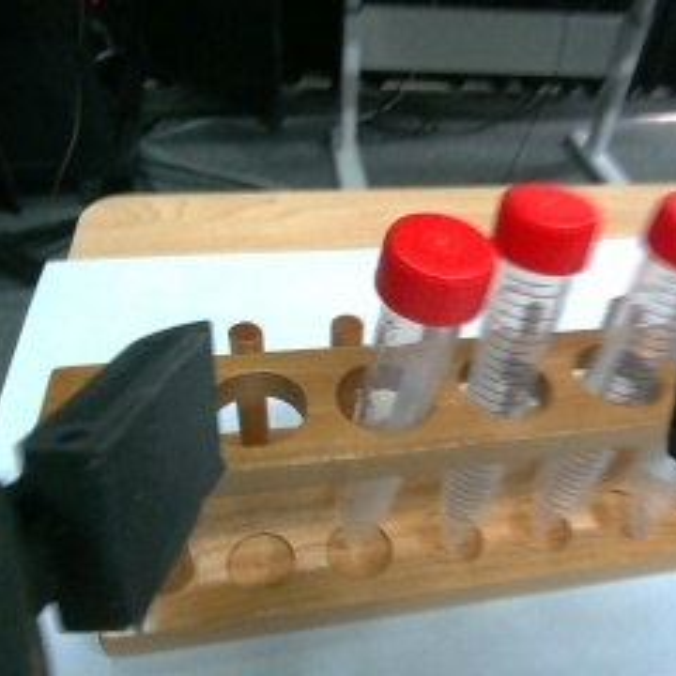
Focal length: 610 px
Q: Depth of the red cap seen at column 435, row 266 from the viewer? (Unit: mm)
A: 105 millimeters
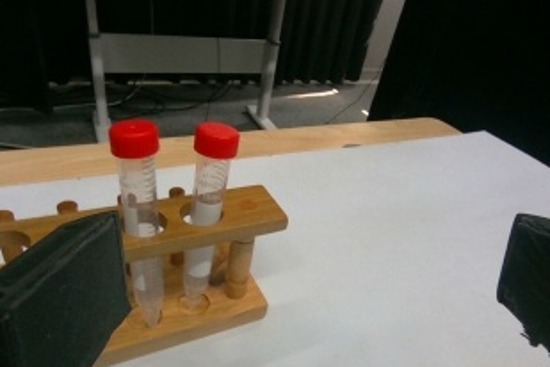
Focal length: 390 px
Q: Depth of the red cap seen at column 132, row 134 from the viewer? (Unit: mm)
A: 164 millimeters
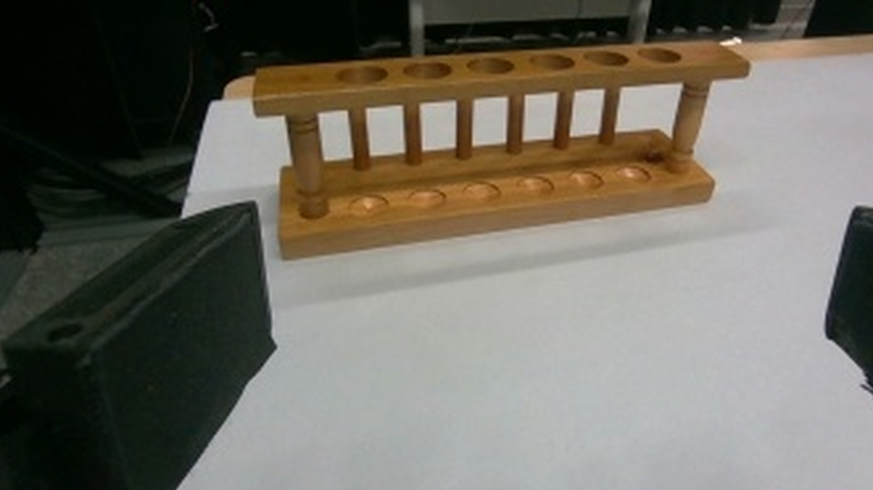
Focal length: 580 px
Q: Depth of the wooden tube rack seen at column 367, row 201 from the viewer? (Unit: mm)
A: 301 millimeters
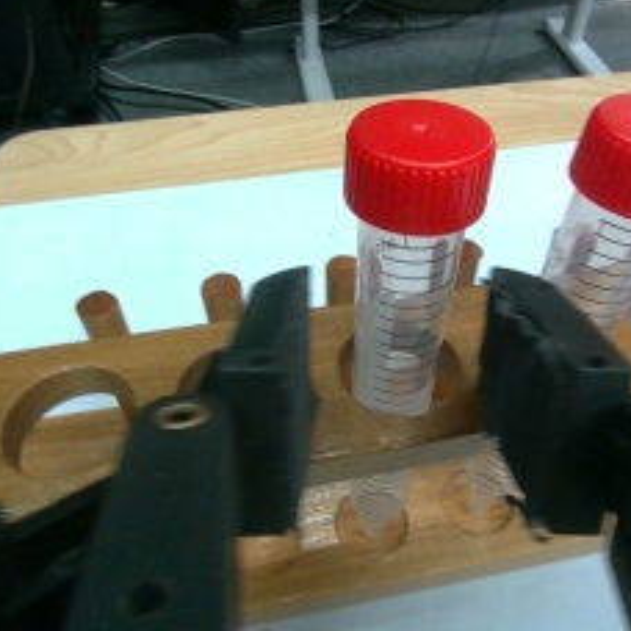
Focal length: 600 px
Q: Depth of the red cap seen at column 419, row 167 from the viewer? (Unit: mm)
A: 77 millimeters
